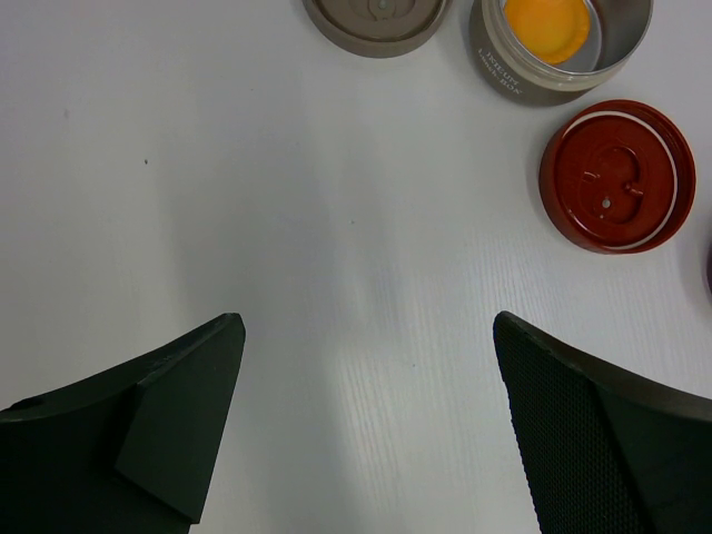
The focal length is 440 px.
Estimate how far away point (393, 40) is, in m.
0.320
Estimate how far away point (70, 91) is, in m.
0.305
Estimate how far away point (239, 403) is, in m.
0.307
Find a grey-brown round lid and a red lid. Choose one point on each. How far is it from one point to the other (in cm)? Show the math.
Grey-brown round lid: at (374, 28), depth ~ 31.8 cm
Red lid: at (616, 172), depth ~ 33.4 cm
Difference across the image ~ 21.5 cm
Depth difference = 33.4 - 31.8 = 1.6 cm
Distance = sqrt(difference across the image**2 + depth difference**2) = sqrt(21.5**2 + 1.6**2) = 21.6 cm
